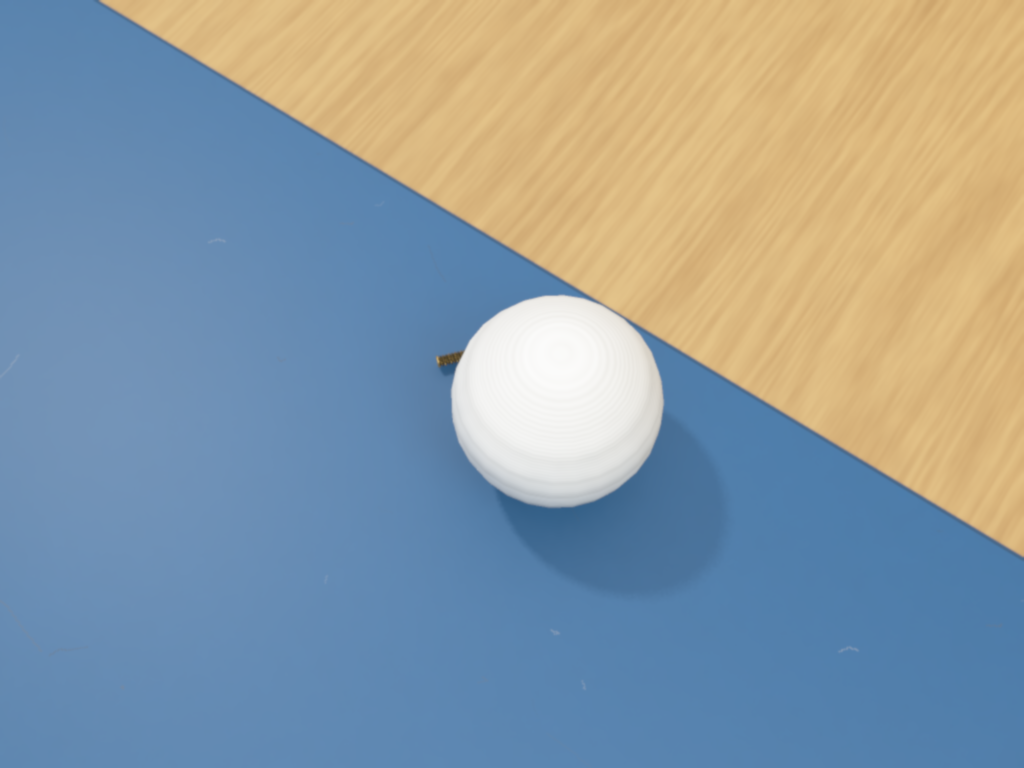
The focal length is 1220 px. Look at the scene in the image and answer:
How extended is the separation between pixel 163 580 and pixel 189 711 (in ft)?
0.094

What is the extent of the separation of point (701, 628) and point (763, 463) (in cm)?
4.0

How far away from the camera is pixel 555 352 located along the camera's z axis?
0.766 ft

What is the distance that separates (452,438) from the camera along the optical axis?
0.897 feet

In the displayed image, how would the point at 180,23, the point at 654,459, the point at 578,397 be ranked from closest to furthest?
1. the point at 578,397
2. the point at 654,459
3. the point at 180,23

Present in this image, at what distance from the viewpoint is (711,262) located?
1.266 m

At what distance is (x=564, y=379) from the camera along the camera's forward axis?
232 mm

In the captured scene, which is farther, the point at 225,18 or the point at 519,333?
the point at 225,18

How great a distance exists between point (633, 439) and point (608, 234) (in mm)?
1058

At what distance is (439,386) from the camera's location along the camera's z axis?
279 mm

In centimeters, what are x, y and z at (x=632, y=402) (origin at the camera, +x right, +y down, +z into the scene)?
(2.3, 0.4, 23.7)

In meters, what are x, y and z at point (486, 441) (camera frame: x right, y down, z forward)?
(-0.005, 0.011, 0.239)

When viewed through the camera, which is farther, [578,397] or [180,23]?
[180,23]

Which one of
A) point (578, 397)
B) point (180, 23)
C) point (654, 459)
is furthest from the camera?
point (180, 23)

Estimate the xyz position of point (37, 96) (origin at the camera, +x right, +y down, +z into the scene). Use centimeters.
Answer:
(-12.2, -7.4, 31.5)

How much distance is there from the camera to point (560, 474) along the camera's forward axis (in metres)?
0.237

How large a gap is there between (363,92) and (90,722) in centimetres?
118.4

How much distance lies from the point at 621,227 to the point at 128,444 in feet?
3.434

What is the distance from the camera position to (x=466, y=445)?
24.6 cm

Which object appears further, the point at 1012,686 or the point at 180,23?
the point at 180,23

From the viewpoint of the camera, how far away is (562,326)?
0.237m

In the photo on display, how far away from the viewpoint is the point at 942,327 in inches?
48.57

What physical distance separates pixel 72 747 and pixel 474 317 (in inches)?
4.95
